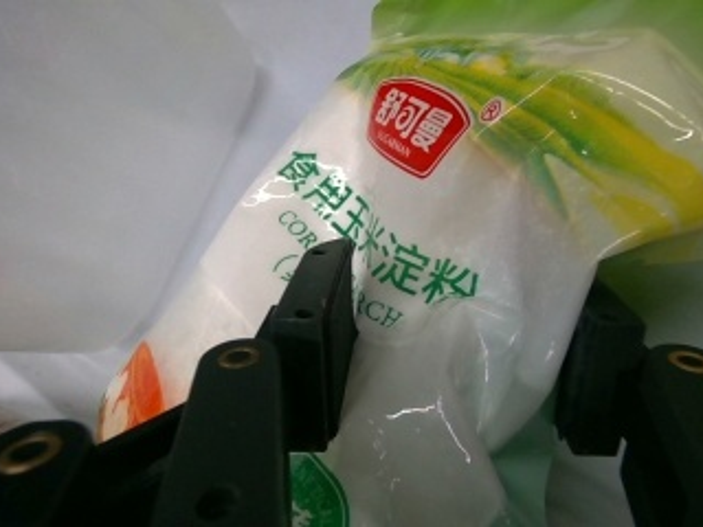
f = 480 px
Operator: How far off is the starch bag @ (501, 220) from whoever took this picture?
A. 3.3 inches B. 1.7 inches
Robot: A
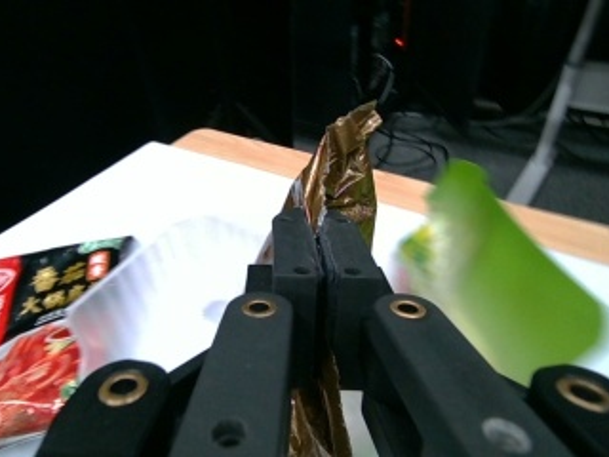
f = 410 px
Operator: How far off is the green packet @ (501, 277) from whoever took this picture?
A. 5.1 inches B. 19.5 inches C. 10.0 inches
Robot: A
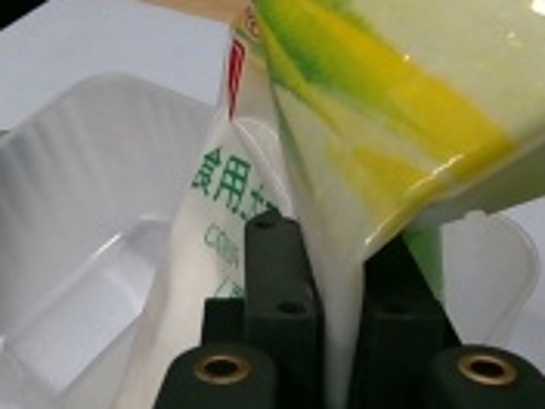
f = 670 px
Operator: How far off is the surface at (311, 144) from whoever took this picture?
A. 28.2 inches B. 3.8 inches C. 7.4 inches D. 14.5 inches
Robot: B
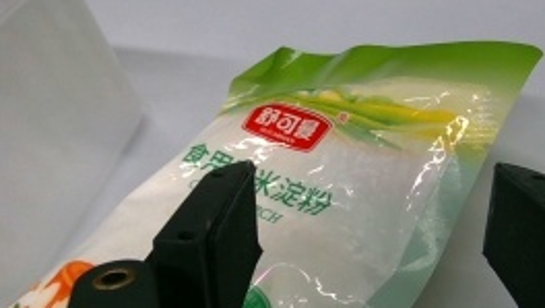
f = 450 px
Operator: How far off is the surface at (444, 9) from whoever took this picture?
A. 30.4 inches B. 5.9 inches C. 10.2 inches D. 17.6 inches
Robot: C
